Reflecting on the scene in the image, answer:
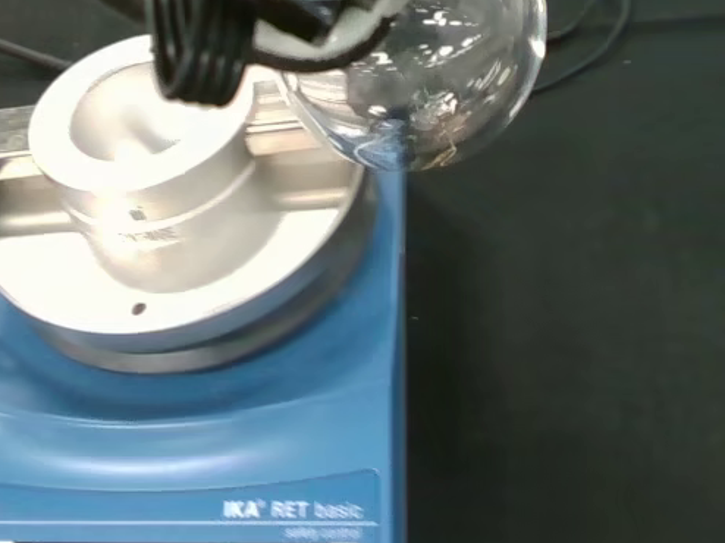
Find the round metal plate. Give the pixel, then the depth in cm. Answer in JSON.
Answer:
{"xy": [163, 238], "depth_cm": 29.3}

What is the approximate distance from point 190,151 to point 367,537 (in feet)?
0.427

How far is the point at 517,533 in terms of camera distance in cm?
31.4

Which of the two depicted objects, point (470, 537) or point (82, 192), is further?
point (470, 537)

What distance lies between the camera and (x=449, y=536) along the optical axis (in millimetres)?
316

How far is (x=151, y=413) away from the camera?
0.293 meters

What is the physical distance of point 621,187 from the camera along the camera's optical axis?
0.403m

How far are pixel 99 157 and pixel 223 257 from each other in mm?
56

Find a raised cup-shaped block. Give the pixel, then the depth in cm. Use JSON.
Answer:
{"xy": [143, 165], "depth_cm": 28.2}

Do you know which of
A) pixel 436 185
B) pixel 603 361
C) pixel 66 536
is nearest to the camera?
pixel 66 536

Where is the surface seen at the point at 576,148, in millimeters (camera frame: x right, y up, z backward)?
(99, 57, -421)

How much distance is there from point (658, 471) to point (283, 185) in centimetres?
16.4

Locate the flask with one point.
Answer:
(423, 62)

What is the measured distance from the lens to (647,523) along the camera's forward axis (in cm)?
31.1

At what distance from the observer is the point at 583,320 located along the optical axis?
14.29 inches

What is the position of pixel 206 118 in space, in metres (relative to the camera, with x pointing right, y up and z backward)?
(-0.051, 0.050, -0.290)

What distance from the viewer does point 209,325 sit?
27.9 centimetres

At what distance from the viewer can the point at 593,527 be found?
31.2cm

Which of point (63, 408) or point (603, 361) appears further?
point (603, 361)

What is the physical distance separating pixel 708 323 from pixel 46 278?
0.808 ft
